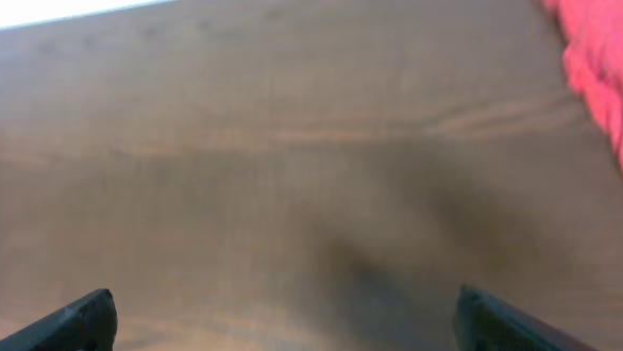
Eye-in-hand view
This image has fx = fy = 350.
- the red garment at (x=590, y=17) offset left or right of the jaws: right by 28 centimeters
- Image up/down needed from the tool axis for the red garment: up
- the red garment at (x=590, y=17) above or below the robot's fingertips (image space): above
